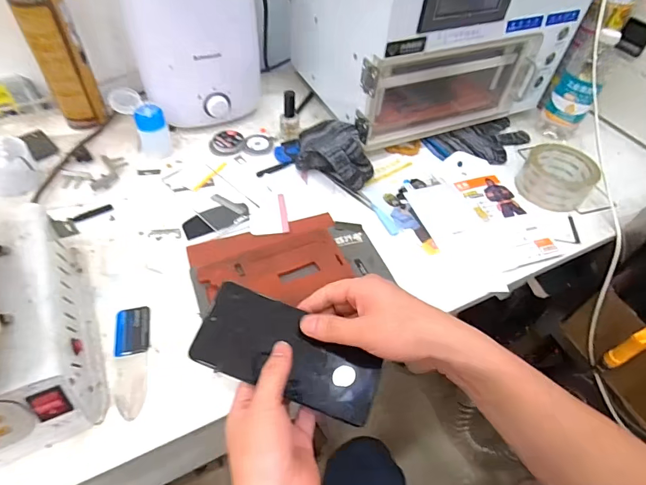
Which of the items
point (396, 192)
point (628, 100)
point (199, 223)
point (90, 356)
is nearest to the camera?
point (90, 356)

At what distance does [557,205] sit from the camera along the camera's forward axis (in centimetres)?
58.3

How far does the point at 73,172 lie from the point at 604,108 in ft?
2.954

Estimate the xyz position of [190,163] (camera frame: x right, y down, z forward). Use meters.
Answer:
(-0.203, -0.121, 0.605)

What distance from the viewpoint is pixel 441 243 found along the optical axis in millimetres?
529

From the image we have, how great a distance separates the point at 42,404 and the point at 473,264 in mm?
476

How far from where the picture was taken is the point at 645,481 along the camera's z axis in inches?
10.69

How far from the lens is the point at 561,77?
668 millimetres

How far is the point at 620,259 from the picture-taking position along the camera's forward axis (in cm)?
57.8

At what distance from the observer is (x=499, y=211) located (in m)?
0.562

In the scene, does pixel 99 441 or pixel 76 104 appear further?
pixel 76 104

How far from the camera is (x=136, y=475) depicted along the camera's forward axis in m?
0.467

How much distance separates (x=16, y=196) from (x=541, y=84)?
822 millimetres

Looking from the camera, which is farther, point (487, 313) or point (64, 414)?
point (487, 313)

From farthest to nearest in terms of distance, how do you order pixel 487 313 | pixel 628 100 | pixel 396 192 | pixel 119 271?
1. pixel 487 313
2. pixel 628 100
3. pixel 396 192
4. pixel 119 271

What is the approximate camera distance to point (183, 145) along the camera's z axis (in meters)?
0.635

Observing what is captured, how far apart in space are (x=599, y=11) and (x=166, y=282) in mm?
727

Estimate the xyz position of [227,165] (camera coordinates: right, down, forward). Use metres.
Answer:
(-0.146, -0.118, 0.604)

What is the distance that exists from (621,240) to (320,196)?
1.441 ft

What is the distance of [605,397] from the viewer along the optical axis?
65.8 centimetres

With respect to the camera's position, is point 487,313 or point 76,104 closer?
point 76,104

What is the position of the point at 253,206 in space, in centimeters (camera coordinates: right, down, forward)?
(-9.7, -5.1, 55.0)

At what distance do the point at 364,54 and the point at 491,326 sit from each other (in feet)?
3.016
